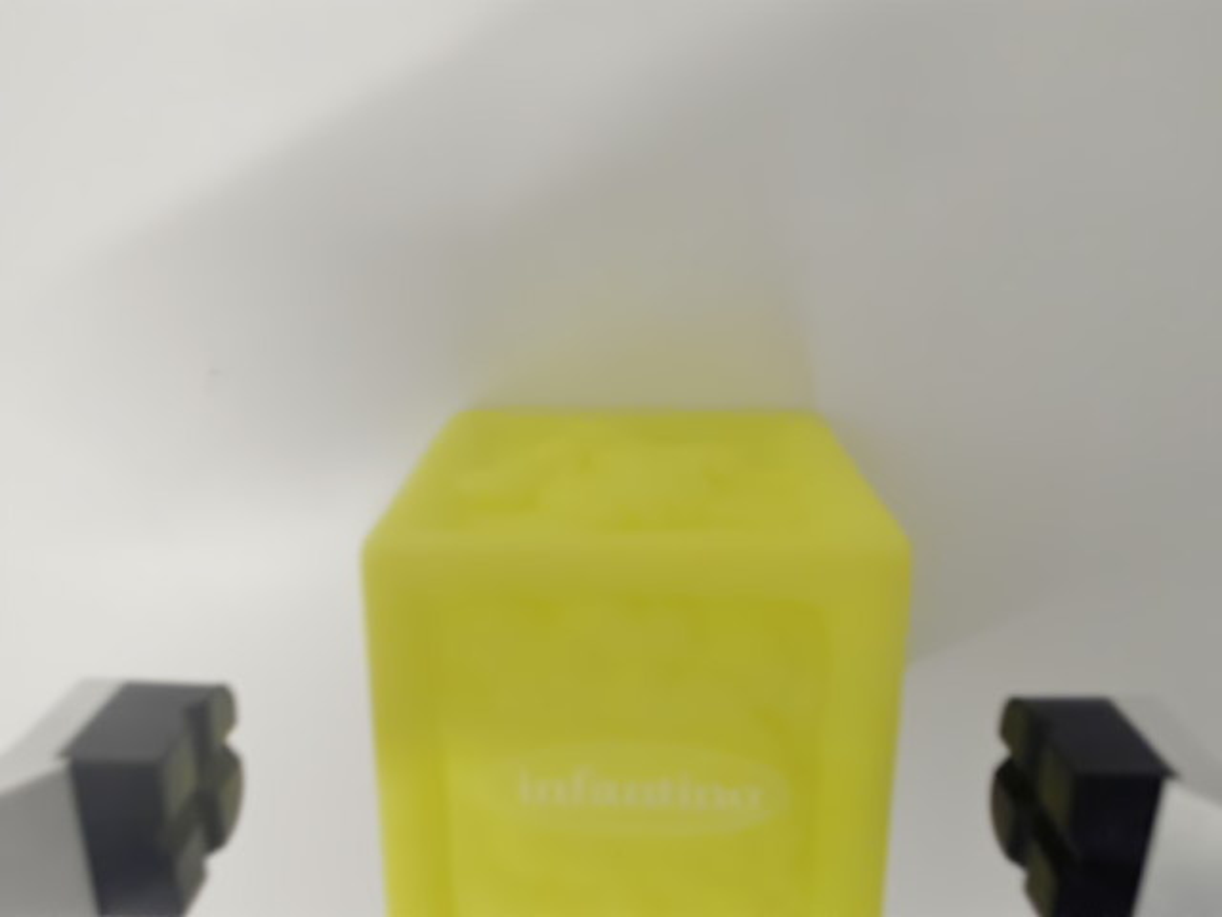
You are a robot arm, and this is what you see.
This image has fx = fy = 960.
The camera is 5.3 inches above the table.
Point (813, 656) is 2.1 inches above the table.
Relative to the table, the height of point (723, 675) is 2.1 inches.
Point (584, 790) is 2.1 inches above the table.
